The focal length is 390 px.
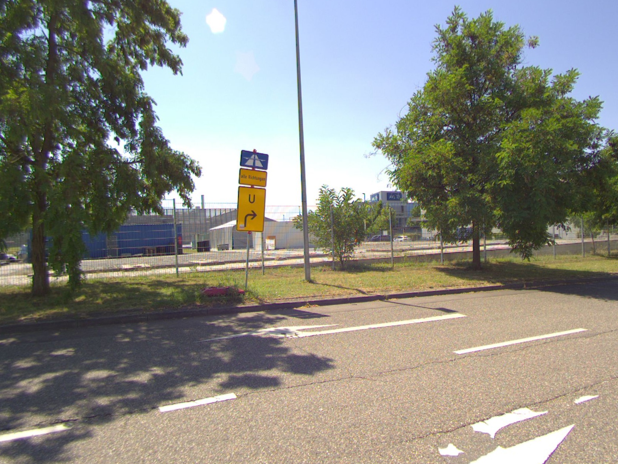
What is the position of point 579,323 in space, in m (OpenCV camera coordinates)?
(4.58, 1.50, 6.48)

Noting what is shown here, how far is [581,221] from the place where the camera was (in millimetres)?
20519

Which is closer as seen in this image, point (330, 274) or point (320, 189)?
point (330, 274)

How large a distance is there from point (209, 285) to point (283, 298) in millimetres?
1491

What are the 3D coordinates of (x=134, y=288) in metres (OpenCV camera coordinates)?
(-3.82, 1.18, 8.57)

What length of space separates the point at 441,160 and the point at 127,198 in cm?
921

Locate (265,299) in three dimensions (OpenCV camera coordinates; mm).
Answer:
(-867, 1321, 7874)

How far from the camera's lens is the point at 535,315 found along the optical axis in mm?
7001

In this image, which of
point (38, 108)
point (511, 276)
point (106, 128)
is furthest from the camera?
point (511, 276)

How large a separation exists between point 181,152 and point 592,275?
44.2ft

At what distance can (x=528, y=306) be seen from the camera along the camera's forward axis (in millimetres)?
7772

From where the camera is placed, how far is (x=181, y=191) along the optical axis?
9359mm

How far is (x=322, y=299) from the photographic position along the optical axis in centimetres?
813

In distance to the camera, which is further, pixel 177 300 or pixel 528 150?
pixel 528 150

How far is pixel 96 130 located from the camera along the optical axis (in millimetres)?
9151

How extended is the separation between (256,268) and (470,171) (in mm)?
8202

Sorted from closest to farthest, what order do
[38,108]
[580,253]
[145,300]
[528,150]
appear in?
1. [38,108]
2. [145,300]
3. [528,150]
4. [580,253]

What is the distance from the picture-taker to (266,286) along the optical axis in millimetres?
9017

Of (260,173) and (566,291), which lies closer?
(260,173)

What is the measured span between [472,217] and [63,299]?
1140 centimetres

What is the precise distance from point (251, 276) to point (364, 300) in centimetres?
357

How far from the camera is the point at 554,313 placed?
23.8 feet

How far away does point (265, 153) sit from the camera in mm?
8056
